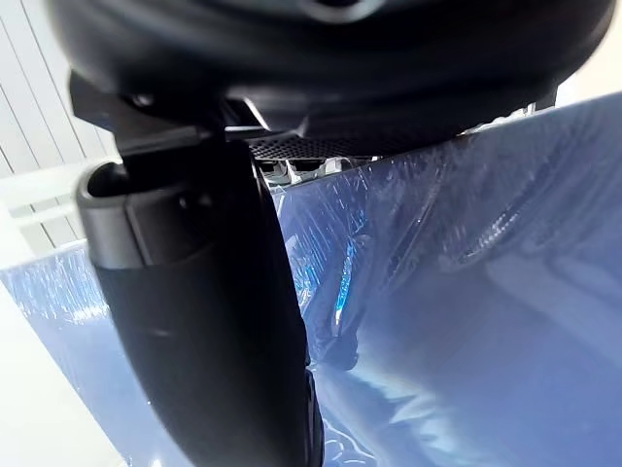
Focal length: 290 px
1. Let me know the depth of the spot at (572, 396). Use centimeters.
approximately 10.4 centimeters
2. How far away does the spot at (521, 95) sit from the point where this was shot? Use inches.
approximately 2.1 inches
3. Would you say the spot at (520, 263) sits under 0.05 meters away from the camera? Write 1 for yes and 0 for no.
0
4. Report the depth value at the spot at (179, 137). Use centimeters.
approximately 4.5 centimeters
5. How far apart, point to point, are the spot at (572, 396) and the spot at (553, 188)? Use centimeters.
approximately 7.6 centimeters
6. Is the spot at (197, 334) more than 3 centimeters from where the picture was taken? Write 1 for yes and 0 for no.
1
